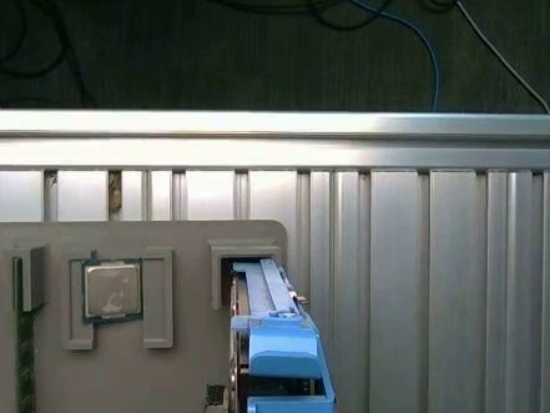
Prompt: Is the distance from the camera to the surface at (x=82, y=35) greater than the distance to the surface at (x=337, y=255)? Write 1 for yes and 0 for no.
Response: 1

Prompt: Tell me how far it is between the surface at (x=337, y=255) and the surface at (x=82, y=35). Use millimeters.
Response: 995 mm

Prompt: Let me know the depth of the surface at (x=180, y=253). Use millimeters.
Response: 299 mm

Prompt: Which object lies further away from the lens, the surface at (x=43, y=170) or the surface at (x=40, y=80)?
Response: the surface at (x=40, y=80)

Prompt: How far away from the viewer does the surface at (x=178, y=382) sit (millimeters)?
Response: 299 mm

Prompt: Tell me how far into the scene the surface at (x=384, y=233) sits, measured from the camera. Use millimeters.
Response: 323 mm

